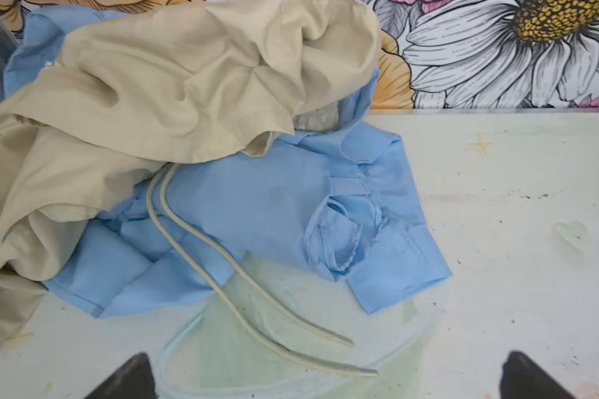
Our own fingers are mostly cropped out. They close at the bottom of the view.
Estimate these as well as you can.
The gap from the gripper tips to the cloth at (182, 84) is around 286 millimetres.
